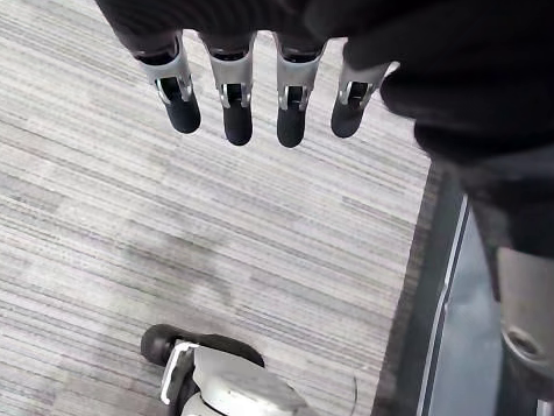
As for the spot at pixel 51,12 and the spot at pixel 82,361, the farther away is the spot at pixel 51,12.
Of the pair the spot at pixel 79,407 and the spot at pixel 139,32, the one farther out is the spot at pixel 79,407.
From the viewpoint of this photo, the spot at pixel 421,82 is 2.6 in away.
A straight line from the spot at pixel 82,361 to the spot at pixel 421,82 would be 23.2 in long.
